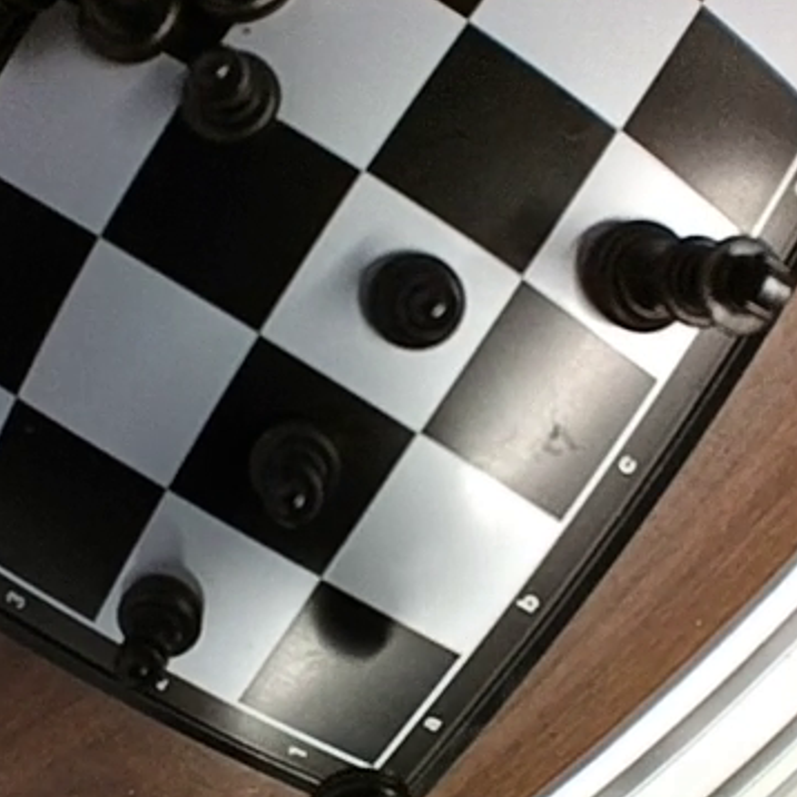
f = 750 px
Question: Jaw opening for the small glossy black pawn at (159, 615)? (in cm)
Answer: 1.4

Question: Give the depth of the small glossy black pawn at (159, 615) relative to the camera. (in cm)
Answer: 12.4

